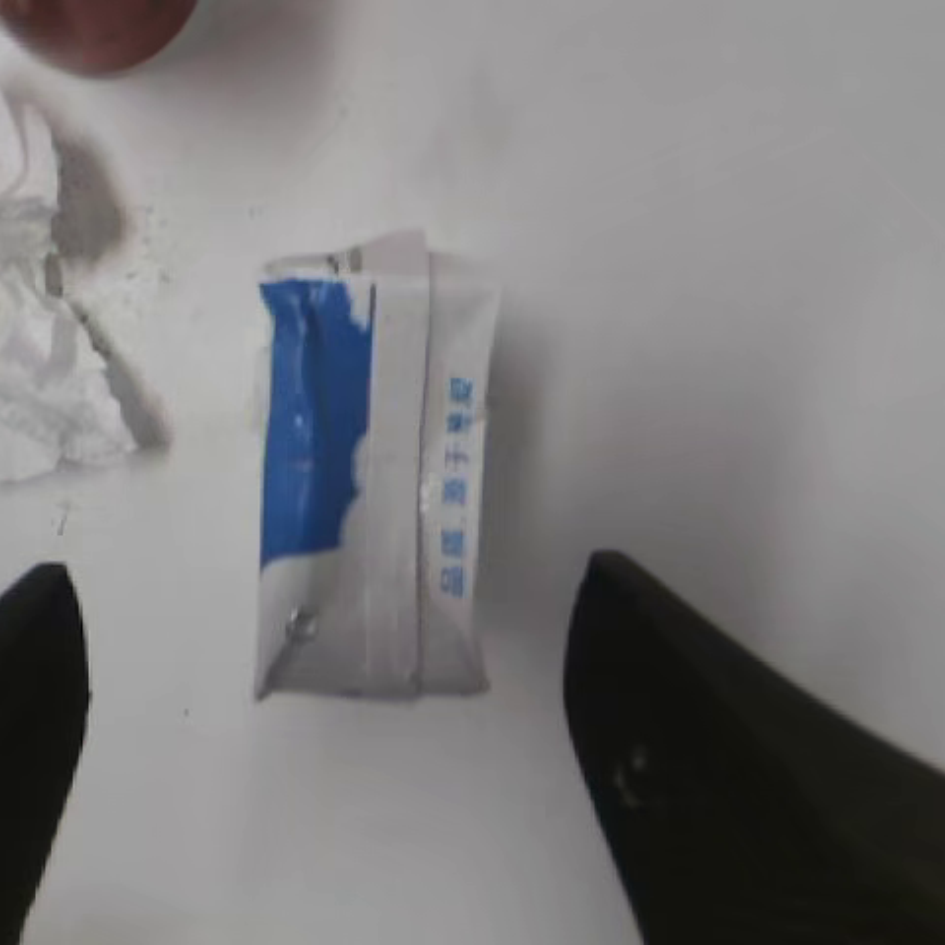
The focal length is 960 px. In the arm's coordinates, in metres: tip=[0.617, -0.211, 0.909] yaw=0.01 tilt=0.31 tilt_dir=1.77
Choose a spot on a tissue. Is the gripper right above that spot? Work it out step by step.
Tissue: at (2, 317)
Going straight down, the gripper lands at: (335, 590)
Gap right in the picture ≈ -0.080 m
Gap up in the picture ≈ 0.041 m
Picture right, in the arm's axes = (cos(yaw), sin(yaw)) = (cos(0.01), sin(0.01)) = (1.000, 0.010)
Picture up, in the arm's axes = (-sin(yaw), cos(yaw)) = (-0.010, 1.000)
Move = gap right × picture right + gap up × picture up = -0.080 × (1.000, 0.010) + 0.041 × (-0.010, 1.000) = (-0.080, 0.040) m
Target = tip + move = (0.617, -0.211) + (-0.080, 0.040) = (0.537, -0.171) m
Distance to move = √((-0.080)² + 0.040²) = 0.089 m
Lined up (within 0.02 m)? 0.089 ≥ 0.02, so no
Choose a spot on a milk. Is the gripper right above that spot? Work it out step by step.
Milk: at (365, 495)
Going straight down, the gripper lands at: (335, 590)
Gap right in the picture ≈ 0.004 m
Gap up in the picture ≈ 0.014 m
Picture right, in the arm's axes = (cos(yaw), sin(yaw)) = (cos(0.01), sin(0.01)) = (1.000, 0.010)
Picture up, in the arm's axes = (-sin(yaw), cos(yaw)) = (-0.010, 1.000)
Move = gap right × picture right + gap up × picture up = 0.004 × (1.000, 0.010) + 0.014 × (-0.010, 1.000) = (0.004, 0.014) m
Target = tip + move = (0.617, -0.211) + (0.004, 0.014) = (0.621, -0.197) m
Distance to move = √(0.004² + 0.014²) = 0.015 m
Lined up (within 0.02 m)? 0.015 < 0.02, so yes
